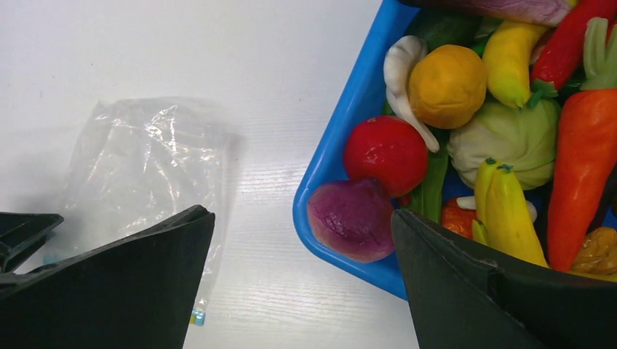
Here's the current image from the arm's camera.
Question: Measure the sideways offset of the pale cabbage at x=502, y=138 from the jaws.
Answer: right by 0.160 m

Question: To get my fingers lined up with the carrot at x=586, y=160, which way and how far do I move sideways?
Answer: right by 0.209 m

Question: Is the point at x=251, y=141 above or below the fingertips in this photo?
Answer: above

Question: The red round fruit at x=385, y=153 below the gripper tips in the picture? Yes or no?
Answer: no

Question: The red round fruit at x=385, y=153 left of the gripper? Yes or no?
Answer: no

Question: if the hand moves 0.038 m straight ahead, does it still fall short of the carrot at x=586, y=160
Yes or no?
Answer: yes

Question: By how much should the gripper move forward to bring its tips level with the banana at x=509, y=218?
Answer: ~0.031 m

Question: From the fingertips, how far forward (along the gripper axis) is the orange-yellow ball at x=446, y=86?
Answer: ~0.108 m

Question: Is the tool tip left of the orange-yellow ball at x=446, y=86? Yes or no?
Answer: yes

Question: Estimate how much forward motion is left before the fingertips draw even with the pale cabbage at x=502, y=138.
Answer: ~0.101 m

